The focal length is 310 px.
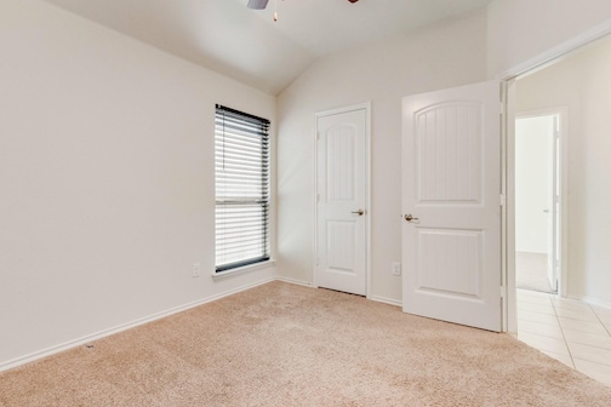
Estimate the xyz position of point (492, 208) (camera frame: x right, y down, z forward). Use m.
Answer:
(1.51, 0.04, 2.57)

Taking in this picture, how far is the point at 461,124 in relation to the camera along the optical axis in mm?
2697

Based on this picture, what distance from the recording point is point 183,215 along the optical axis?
3.00m

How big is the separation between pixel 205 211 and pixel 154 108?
43.2 inches

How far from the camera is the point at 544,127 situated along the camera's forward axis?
5.82 m

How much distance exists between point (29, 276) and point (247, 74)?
272 cm

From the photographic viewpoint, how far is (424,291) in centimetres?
288

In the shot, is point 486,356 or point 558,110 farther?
point 558,110

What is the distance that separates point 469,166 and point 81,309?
3287mm

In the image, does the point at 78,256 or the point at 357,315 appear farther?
the point at 357,315

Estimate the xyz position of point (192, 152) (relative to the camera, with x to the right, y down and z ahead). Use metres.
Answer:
(-1.14, -0.52, 3.06)

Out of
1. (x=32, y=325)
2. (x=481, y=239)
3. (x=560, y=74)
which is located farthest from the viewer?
(x=560, y=74)

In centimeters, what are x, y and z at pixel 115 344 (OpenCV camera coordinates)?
(-143, 106, 227)

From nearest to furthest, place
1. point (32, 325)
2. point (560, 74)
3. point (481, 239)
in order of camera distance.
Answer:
point (32, 325), point (481, 239), point (560, 74)

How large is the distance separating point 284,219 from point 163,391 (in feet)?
8.35

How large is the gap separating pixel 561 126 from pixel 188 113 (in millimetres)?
3964

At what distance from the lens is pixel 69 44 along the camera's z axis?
7.20 ft

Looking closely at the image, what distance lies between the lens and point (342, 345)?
231 centimetres

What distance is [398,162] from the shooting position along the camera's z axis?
3209mm

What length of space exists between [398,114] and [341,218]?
1.28 m

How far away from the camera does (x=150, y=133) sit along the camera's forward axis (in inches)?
107

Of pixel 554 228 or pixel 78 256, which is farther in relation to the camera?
pixel 554 228

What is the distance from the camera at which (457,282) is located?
2.72 m
